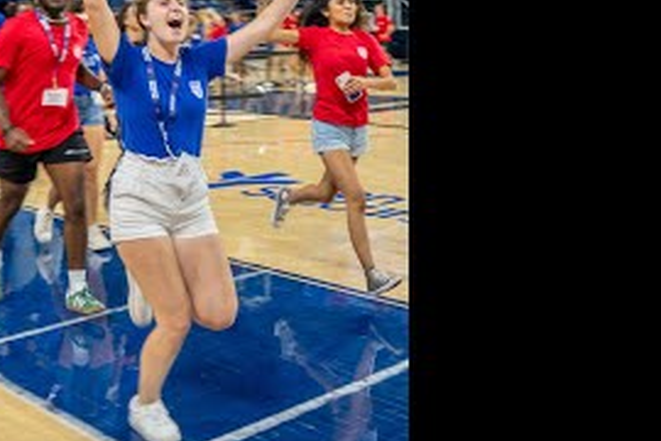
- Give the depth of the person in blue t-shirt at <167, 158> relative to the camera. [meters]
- It's 4.875 m away.
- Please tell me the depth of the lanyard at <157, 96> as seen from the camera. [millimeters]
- I'd say 4936 mm.
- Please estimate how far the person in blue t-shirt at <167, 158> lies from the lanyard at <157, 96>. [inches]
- Roughly 9.1 in.
